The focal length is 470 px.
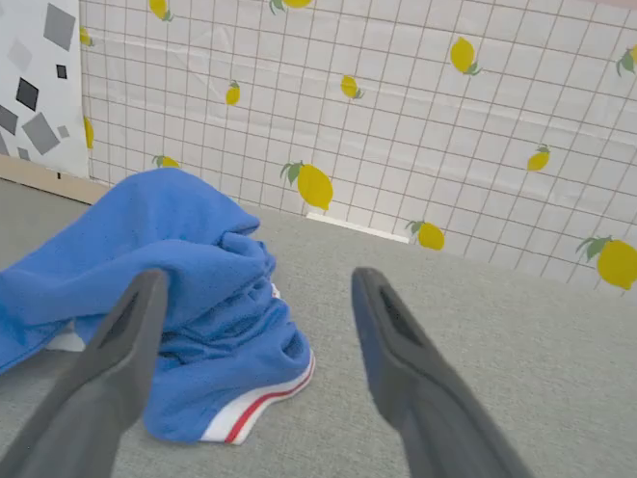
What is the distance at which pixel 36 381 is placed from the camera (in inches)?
9.57

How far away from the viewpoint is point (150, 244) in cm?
24.7

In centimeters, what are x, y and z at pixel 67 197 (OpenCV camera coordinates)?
(-62.6, -10.8, 111.3)

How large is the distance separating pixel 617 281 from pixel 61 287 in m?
0.95

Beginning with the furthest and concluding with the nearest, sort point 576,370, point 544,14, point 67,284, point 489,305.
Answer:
point 544,14 → point 489,305 → point 576,370 → point 67,284

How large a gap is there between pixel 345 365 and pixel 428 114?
0.66 meters

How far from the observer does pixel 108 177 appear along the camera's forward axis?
104.9 cm

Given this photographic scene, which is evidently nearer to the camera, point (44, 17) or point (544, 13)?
point (544, 13)

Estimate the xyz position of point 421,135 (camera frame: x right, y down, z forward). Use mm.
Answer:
(175, -181, 878)

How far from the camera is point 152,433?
0.23 metres

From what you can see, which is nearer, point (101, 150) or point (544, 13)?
point (544, 13)

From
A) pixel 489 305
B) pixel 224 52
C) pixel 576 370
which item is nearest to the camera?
pixel 576 370

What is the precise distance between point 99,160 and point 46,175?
0.18 m

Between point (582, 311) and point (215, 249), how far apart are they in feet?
1.08

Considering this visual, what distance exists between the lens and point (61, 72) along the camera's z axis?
3.161 feet

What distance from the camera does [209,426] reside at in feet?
0.78

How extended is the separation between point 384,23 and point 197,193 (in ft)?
2.13

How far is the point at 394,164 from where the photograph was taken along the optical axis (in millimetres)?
911

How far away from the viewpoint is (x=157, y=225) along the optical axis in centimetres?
25.6

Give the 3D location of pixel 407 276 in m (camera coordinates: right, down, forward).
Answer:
(0.072, 0.031, 0.416)

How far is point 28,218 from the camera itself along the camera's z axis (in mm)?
1013

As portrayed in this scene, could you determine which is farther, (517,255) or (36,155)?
(36,155)

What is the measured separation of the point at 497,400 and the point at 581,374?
3.24 inches
